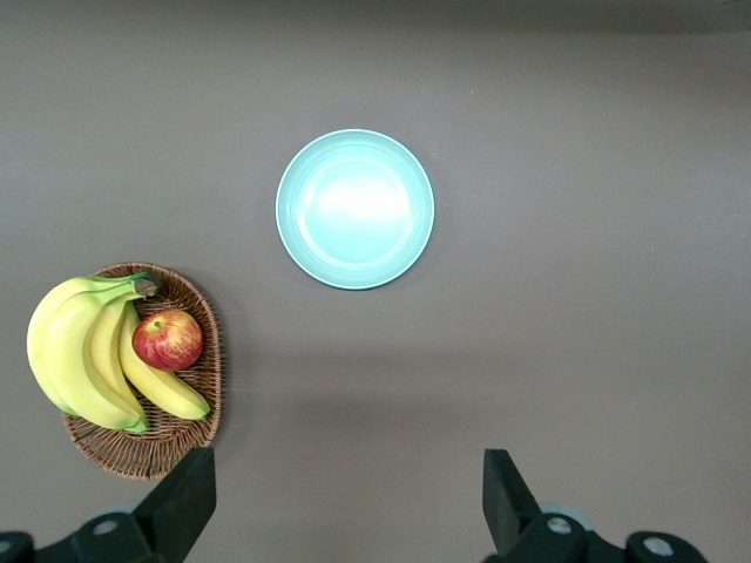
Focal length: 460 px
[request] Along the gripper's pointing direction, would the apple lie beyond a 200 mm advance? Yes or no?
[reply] Yes.
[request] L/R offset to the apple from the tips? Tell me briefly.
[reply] Close to 235 mm to the left.
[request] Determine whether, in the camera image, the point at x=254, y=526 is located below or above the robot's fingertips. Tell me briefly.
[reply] The point at x=254, y=526 appears below the robot's fingertips in the camera image.
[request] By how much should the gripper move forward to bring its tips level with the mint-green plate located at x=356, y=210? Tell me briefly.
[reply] Approximately 429 mm.
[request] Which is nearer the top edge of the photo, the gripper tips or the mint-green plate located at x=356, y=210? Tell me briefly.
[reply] The mint-green plate located at x=356, y=210 is nearer the top of the photo than the gripper tips.
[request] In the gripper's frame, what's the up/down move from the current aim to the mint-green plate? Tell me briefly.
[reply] Just 122 mm up.
